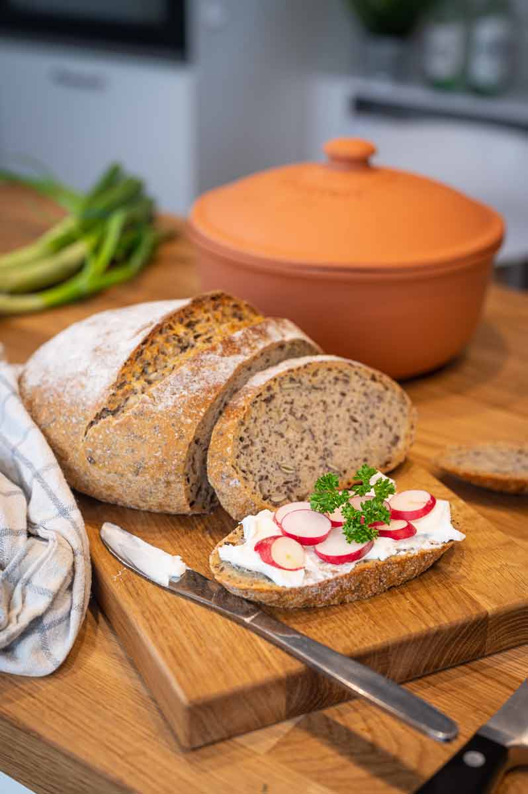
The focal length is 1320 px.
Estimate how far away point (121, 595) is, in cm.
74.5
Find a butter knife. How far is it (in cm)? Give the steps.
Pixel: (307, 650)
Edge pixels: (104, 539), (456, 733)
Apparent span = √((456 - 104)² + (733 - 539)²) = 402 px
Physical span ≈ 20.9 cm
Distance from the camera = focal length × physical span / apparent span = 1320 × 20.9 / 402 = 68.6 cm
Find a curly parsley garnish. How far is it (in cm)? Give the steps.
Pixel: (350, 514)
Edge pixels: (315, 487), (389, 517)
Apparent span = √((389 - 315)² + (517 - 487)²) = 80 px
Physical span ≈ 4.5 cm
Distance from the camera = focal length × physical span / apparent span = 1320 × 4.5 / 80 = 74.2 cm
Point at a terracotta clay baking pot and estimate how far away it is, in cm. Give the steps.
Pixel: (352, 255)
Edge pixels: (191, 212), (484, 291)
Apparent span = √((484 - 191)² + (291 - 212)²) = 303 px
Physical span ≈ 22.4 cm
Distance from the camera = focal length × physical span / apparent span = 1320 × 22.4 / 303 = 97.6 cm
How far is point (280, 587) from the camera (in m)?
0.723
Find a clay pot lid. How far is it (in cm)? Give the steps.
Pixel: (345, 214)
Edge pixels: (192, 210), (502, 222)
Apparent span = √((502 - 192)² + (222 - 210)²) = 310 px
Physical span ≈ 22.9 cm
Distance from the camera = focal length × physical span / apparent span = 1320 × 22.9 / 310 = 97.5 cm
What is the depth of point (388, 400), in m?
0.873
